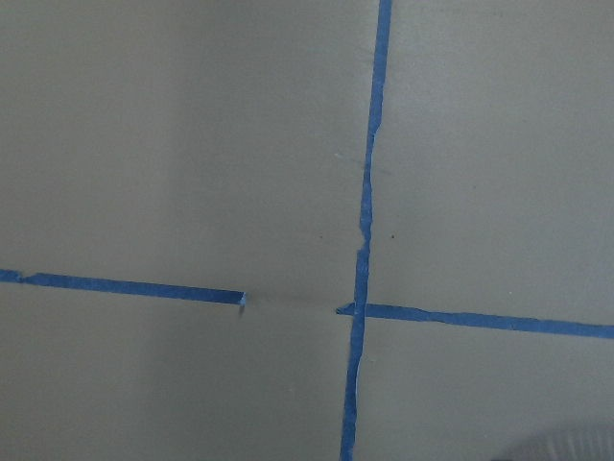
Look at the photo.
From the camera, how far is the spot at 33,352? In centimeters, please.

34.6 cm.

What's the camera's distance to the spot at 240,296? In centimeters, please.

I'd estimate 34.3 cm.

Give the depth of the spot at 213,193 relative to the camera. In centimeters, please.

35.2 cm, roughly.

